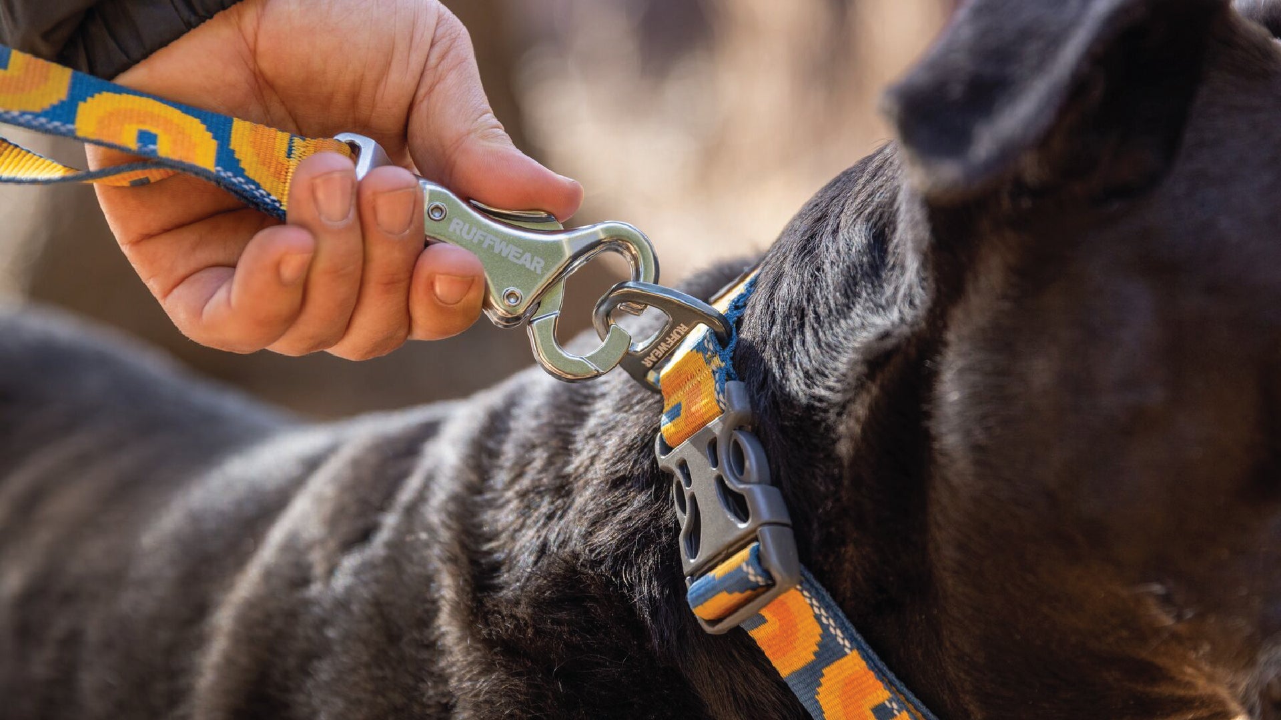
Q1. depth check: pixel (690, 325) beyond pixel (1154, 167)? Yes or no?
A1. Yes

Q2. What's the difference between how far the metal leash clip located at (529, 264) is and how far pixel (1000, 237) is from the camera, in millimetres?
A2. I'd say 65 millimeters.

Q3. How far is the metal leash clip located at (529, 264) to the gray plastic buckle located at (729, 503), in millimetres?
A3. Approximately 90 millimeters.

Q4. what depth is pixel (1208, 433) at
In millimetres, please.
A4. It's roughly 363 millimeters from the lens.

